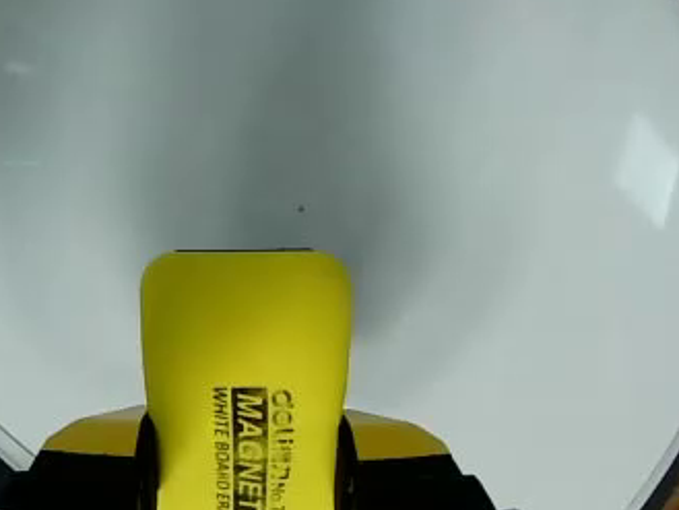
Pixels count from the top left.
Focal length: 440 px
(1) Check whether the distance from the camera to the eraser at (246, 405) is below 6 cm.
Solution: nope
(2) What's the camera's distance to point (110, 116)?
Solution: 15 cm
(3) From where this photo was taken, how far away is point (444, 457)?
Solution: 8 cm
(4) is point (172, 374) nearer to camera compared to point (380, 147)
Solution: yep
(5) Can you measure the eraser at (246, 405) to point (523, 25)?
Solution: 19 cm
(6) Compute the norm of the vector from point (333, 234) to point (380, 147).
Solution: 4 cm
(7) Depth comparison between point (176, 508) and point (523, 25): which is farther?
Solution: point (523, 25)
